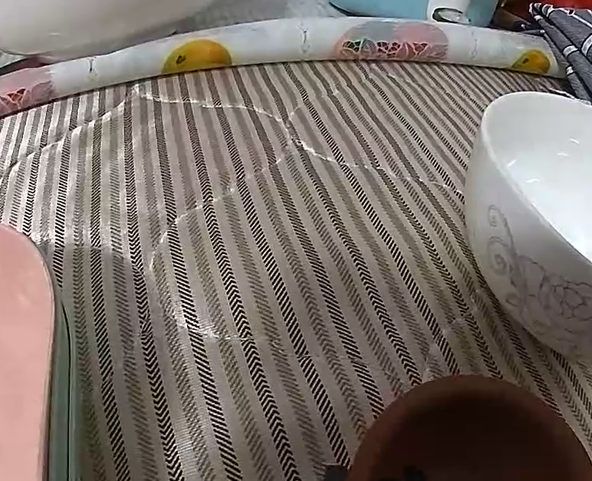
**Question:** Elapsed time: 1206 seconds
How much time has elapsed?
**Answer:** 1206 seconds

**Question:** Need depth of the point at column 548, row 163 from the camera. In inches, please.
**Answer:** 7.1 in

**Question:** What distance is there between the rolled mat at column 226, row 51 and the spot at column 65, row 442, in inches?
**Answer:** 9.1 in

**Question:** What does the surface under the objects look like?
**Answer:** It is covered with a beige cloth or mat that has dark and light brown stripes and some crease lines.

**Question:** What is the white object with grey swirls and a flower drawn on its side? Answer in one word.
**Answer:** Bowl

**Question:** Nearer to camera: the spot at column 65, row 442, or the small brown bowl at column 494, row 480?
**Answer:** the spot at column 65, row 442

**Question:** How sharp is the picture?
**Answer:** It is a little soft and grainy, but the main shapes are still clear.

